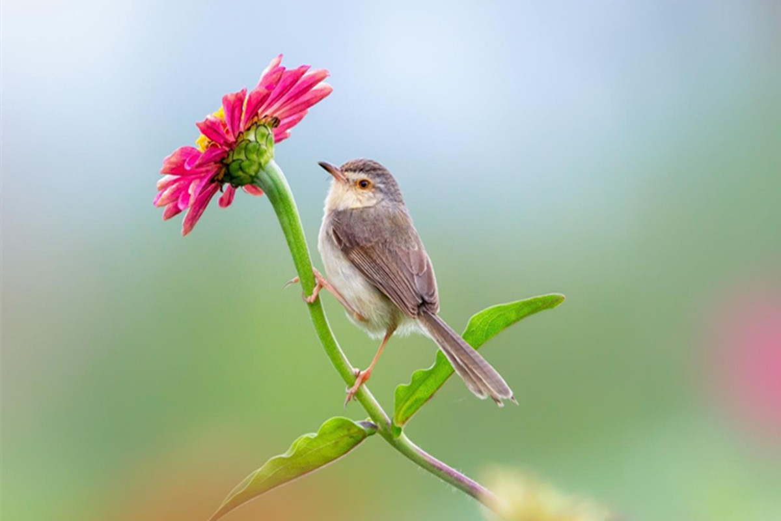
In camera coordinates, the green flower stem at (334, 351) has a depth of 39.7 cm.
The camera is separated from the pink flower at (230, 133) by 41.9 cm.
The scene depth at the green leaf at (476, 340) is 43.6 cm.
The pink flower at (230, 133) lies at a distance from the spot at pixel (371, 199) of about 21.8 cm.
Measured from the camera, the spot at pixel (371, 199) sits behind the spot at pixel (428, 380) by 18.9 cm.
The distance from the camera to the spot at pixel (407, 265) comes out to 56.8 cm.
